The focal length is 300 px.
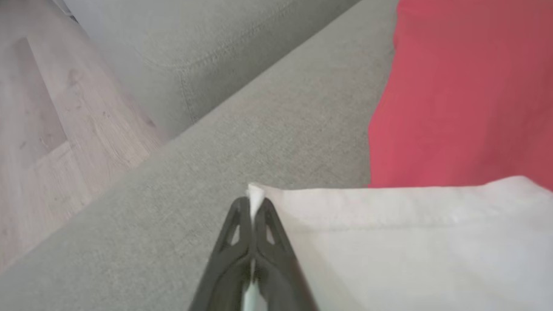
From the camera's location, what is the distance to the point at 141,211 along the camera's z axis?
0.204m

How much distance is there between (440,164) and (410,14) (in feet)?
0.564

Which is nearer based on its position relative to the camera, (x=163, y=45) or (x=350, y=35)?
(x=350, y=35)

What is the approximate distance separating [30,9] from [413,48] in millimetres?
2589

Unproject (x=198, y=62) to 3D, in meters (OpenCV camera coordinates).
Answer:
(-0.101, -0.120, 0.387)

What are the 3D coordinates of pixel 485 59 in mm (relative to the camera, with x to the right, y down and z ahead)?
(103, -47, 157)

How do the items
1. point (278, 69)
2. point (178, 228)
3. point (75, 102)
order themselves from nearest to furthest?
1. point (178, 228)
2. point (278, 69)
3. point (75, 102)

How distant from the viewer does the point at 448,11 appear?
0.764 ft

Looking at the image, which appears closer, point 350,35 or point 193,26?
point 350,35

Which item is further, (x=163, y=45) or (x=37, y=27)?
(x=37, y=27)

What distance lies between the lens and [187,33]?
40.1 cm

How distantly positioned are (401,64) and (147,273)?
0.645 ft

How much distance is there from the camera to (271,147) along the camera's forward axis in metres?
0.209

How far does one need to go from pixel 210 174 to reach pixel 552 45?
0.199 metres

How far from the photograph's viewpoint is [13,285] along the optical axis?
0.192m

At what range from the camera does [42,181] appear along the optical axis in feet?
2.639

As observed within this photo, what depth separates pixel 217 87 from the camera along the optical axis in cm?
39.5

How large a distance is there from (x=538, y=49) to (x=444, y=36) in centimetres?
4.7

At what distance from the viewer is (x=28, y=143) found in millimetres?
938

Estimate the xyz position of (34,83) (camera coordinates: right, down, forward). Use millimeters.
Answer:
(-1033, -314, 1192)

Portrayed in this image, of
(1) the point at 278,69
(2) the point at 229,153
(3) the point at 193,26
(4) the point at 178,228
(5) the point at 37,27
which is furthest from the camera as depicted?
(5) the point at 37,27

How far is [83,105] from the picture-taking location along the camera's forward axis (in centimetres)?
100.1

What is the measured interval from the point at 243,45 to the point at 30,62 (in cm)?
151.1
